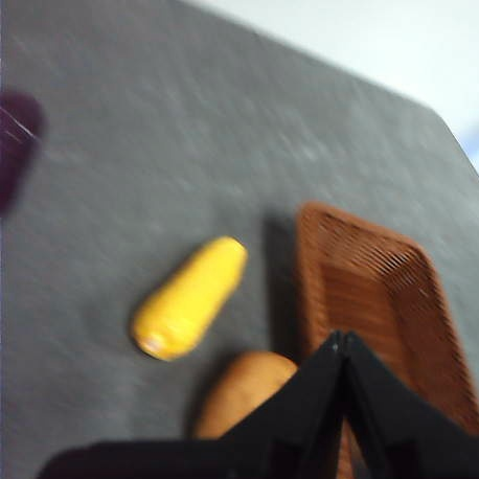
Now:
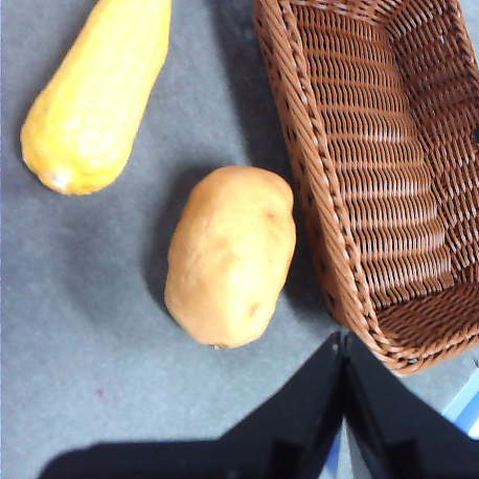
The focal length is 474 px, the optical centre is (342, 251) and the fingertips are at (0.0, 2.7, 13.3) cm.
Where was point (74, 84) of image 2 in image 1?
[175, 289]
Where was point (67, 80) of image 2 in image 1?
[171, 286]
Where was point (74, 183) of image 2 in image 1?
[160, 347]
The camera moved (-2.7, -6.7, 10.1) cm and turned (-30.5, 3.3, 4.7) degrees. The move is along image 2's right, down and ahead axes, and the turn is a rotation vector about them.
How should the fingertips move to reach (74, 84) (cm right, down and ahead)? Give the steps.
Match in image 1: (175, 289)
Lens distortion: small
Corrected for the turn = (175, 289) rotated by (30.5, -3.3, -4.7) degrees = (117, 36)
Shift in y = 36 - 84 = -48 px
Pixels from centre = 36 - 251 = -215 px
Depth = (focal length * move down - pixels from centre * move ahead) / shift = (474 * (-6.7) - (-215) * 10.1) / (-48) = (-3175.8 - (-2171.5)) / (-48) = -1004.3 / (-48) = 20.9 cm
Right of the camera = (x - centre x) * depth / focal length = (74 - 342) * 20.9 / 474 = -11.8 cm
Down from the camera = (y - centre y) * depth / focal length = (84 - 251) * 20.9 / 474 = -7.4 cm
From the fingertips = (right, down, depth) - fingertips = (-11.8, -7.4, 20.9) - (0.0, 2.7, 13.3) = (-11.8, -10.1, 7.6) cm
Is that point where the fingertips would close? no
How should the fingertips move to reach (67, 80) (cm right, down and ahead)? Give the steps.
Match in image 1: (171, 286)
Lens distortion: small
Corrected for the turn = (171, 286) rotated by (30.5, -3.3, -4.7) degrees = (112, 33)
Shift in y = 33 - 80 = -47 px
Pixels from centre = 33 - 251 = -218 px
Depth = (focal length * move down - pixels from centre * move ahead) / shift = (474 * (-6.7) - (-218) * 10.1) / (-47) = (-3175.8 - (-2201.8)) / (-47) = -974 / (-47) = 20.7 cm
Right of the camera = (x - centre x) * depth / focal length = (67 - 342) * 20.7 / 474 = -12.0 cm
Down from the camera = (y - centre y) * depth / focal length = (80 - 251) * 20.7 / 474 = -7.5 cm
From the fingertips = (right, down, depth) - fingertips = (-12.0, -7.5, 20.7) - (0.0, 2.7, 13.3) = (-12.0, -10.2, 7.4) cm
Is that point where the fingertips would close? no
